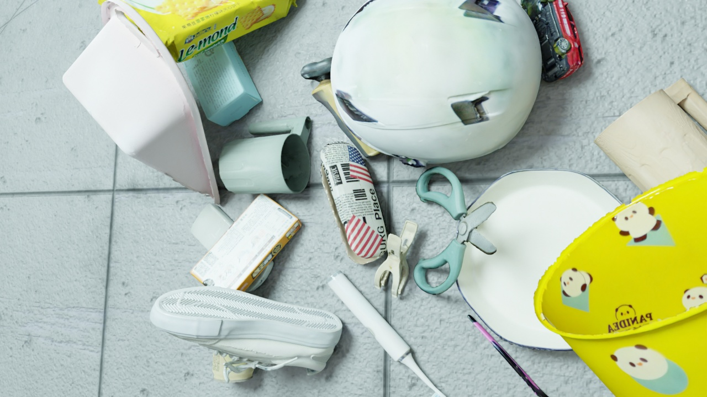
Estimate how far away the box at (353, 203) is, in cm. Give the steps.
Edge pixels: (333, 143), (374, 260)
Actual span across the view ~ 16.3 cm
Span in pixels = sqrt((374 - 333)**2 + (260 - 143)**2) = 124 px
Focal length ~ 510 px
Distance = focal length * actual span / span in pixels = 510 * 16.3 / 124 = 67.0 cm
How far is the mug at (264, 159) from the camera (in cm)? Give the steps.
Edge pixels: (219, 157), (310, 157)
Actual span across the view ~ 13.1 cm
Span in pixels = 310 - 219 = 91 px
Distance = focal length * actual span / span in pixels = 510 * 13.1 / 91 = 73.4 cm
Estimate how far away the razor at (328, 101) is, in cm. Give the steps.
Edge pixels: (315, 61), (365, 157)
Actual span across the view ~ 14.8 cm
Span in pixels = sqrt((365 - 315)**2 + (157 - 61)**2) = 108 px
Distance = focal length * actual span / span in pixels = 510 * 14.8 / 108 = 69.9 cm
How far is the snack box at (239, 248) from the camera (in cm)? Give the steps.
Edge pixels: (271, 199), (204, 284)
Actual span across the view ~ 15.4 cm
Span in pixels = sqrt((271 - 204)**2 + (284 - 199)**2) = 108 px
Distance = focal length * actual span / span in pixels = 510 * 15.4 / 108 = 72.7 cm
